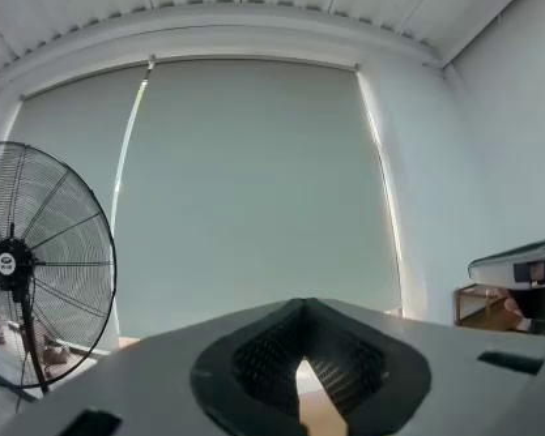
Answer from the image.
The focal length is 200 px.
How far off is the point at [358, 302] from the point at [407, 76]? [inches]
~73.1 inches
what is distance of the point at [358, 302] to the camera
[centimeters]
106.3 centimeters or so.
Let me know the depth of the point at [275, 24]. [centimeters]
Depth: 110.9 centimeters.
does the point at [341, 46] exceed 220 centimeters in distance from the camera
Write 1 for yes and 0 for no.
0
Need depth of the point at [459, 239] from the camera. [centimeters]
99.9 centimeters, roughly.
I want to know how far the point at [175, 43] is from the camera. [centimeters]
The depth is 112.2 centimeters.
